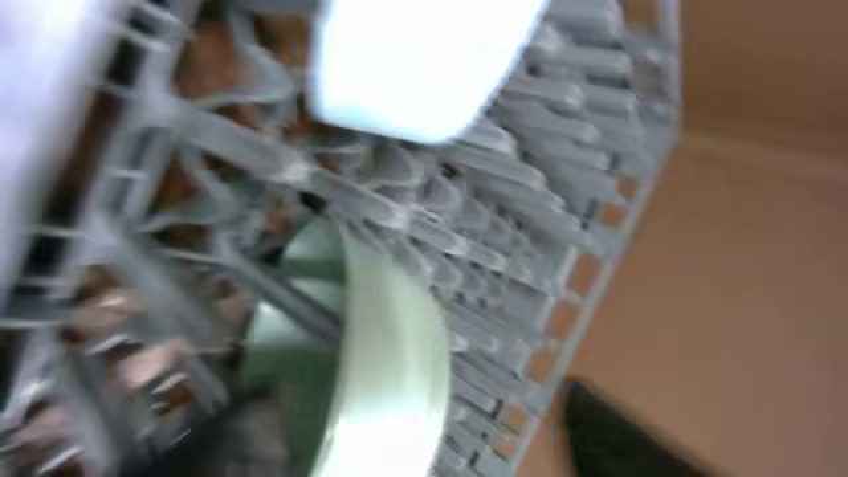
- forward reach from the fingertips to the pale green bowl near x=384, y=363: 4cm
- the pale green bowl near x=384, y=363 offset left or right of the fingertips: left: 1cm
